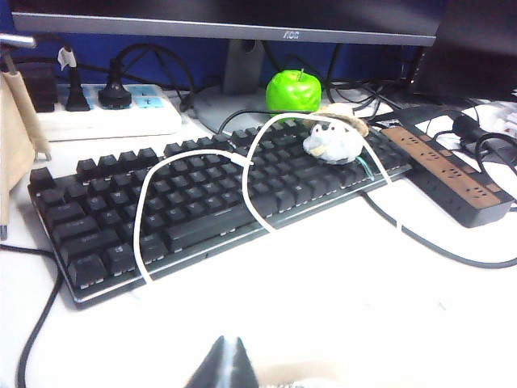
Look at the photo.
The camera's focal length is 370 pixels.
### Give me a length estimate for the power strip at [467, 194]. Use inches.
7.8 in

### how far away is the power strip at [467, 194] from the camera in this shot
Use inches.
17.7 in

